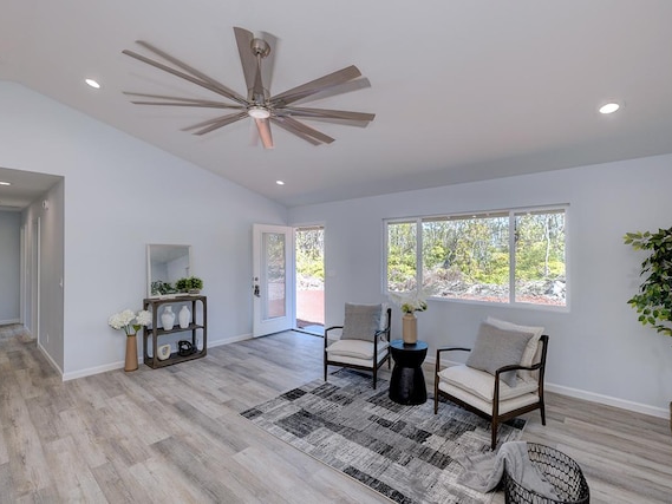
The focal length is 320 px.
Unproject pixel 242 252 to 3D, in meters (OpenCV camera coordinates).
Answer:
(-1.66, 0.00, 5.75)

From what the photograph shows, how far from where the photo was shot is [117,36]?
2556 millimetres

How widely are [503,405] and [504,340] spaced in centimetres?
56

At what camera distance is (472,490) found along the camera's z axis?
2.11m

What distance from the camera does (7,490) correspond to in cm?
216

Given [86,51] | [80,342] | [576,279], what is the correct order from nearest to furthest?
[86,51], [576,279], [80,342]

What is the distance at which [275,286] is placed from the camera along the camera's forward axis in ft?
20.2

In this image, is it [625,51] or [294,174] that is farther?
[294,174]

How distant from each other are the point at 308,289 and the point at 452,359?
535cm

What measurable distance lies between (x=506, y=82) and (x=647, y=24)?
77cm

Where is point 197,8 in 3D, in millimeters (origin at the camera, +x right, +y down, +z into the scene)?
(-921, -1626, 2158)

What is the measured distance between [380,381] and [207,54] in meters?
3.77

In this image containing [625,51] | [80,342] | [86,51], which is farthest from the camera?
[80,342]

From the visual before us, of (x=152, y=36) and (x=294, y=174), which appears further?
(x=294, y=174)

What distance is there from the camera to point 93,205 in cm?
418

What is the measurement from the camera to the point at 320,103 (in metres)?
2.92

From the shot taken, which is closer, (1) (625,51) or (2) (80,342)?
(1) (625,51)

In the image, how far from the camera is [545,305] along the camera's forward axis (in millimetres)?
3659

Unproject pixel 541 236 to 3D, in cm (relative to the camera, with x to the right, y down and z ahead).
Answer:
(243, -18, 373)

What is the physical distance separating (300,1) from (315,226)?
4293 millimetres

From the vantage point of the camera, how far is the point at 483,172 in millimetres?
3884

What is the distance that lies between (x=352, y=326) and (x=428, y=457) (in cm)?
187

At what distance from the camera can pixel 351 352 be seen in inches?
147
